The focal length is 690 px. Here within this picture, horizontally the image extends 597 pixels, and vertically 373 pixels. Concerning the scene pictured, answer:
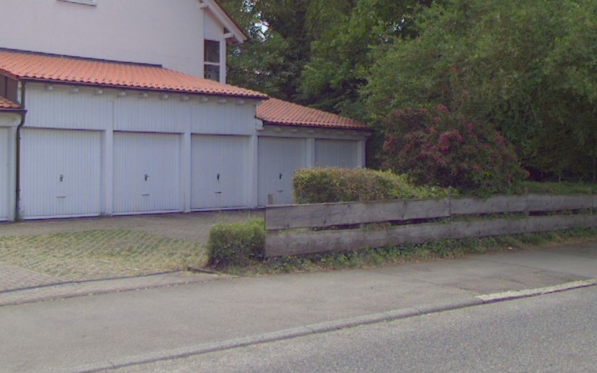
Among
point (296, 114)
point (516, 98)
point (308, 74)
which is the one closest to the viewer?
point (516, 98)

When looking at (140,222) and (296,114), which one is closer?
(140,222)

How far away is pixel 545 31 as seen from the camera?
1235 centimetres

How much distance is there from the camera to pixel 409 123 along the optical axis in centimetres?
1246

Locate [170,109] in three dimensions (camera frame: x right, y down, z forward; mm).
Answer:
(-3432, -1981, 18211)

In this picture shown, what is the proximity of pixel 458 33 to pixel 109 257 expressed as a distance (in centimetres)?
697

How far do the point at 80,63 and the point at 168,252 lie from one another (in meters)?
9.61

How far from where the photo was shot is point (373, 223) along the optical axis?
33.9ft

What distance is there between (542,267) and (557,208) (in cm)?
434

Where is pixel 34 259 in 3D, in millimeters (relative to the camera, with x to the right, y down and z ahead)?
(-3602, 983, 9030)

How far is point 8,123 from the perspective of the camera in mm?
14849

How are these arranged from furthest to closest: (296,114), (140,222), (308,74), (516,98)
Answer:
(308,74)
(296,114)
(140,222)
(516,98)

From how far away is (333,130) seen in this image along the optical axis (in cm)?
2311

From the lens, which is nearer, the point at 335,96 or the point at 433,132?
the point at 433,132

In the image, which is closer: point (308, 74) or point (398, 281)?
point (398, 281)

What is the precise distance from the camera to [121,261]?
30.3ft

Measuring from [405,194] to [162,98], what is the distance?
9148 millimetres

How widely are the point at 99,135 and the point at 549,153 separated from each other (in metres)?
10.3

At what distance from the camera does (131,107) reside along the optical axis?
17.3 metres

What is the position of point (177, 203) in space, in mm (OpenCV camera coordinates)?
(-3314, 472, 18604)

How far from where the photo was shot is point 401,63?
1305cm

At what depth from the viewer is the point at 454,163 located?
41.0ft

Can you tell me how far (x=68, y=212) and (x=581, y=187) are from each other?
35.5 ft
